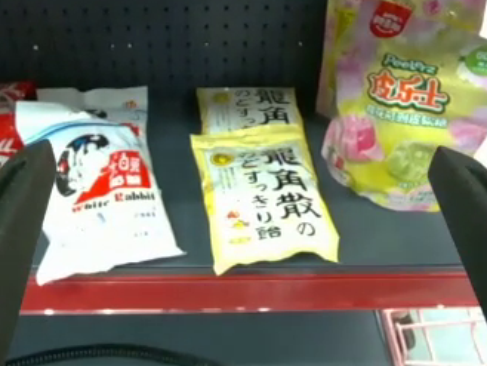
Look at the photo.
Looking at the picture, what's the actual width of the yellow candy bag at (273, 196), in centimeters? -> about 11.7 cm
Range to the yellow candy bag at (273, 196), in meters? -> about 0.485 m
